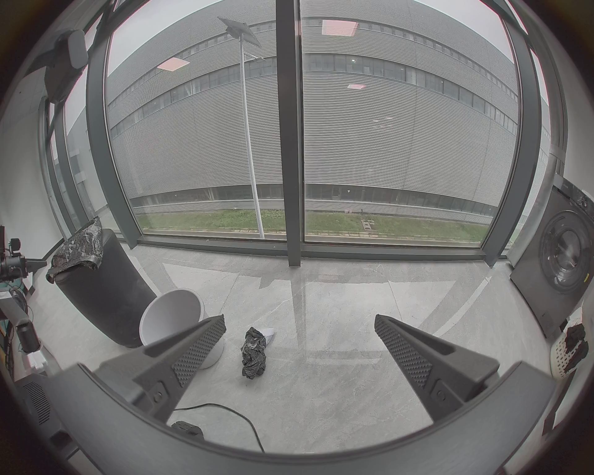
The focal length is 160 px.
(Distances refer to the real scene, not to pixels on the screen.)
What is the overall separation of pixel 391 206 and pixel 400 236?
0.216 m

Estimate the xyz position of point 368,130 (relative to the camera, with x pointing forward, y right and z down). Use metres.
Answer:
(0.534, 0.290, -0.432)

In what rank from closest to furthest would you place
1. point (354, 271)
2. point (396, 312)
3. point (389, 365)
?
point (389, 365), point (396, 312), point (354, 271)

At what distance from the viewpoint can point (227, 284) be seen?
737mm

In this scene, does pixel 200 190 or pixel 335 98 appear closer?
pixel 335 98

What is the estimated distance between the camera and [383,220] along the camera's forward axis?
77.3 cm

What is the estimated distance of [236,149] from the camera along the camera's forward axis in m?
0.644

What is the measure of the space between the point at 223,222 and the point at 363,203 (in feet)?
2.590

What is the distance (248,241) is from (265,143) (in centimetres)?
54.9

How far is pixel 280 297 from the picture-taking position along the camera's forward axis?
0.678 metres

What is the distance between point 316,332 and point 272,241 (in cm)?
53.9

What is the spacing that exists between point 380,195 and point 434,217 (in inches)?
14.68

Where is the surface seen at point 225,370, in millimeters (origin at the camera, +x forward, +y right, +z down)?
(431, -248, 459)

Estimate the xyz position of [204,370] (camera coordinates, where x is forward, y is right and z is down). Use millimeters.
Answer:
(420, -327, 473)

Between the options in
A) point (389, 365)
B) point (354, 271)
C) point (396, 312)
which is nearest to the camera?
point (389, 365)

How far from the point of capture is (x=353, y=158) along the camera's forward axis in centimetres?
61.8

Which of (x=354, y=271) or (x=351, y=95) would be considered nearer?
(x=351, y=95)

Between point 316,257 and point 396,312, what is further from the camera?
point 316,257

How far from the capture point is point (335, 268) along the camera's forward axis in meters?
0.797

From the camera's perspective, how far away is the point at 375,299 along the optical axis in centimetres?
63.0

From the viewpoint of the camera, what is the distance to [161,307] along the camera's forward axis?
41.7 centimetres

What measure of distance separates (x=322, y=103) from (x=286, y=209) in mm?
458

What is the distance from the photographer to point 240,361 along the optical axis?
18.21 inches
